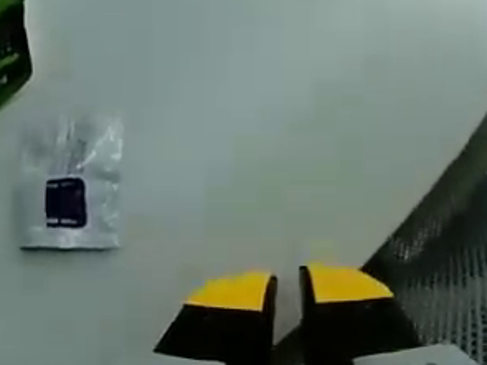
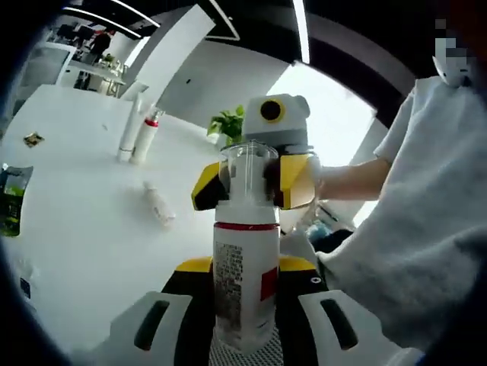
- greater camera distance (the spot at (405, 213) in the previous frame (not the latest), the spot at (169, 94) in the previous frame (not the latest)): The spot at (169, 94) in the previous frame (not the latest)
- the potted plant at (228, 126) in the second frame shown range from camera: 115.2 centimetres
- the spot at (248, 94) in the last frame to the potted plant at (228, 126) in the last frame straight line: 172.6 centimetres
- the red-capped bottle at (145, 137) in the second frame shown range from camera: 35.0 centimetres
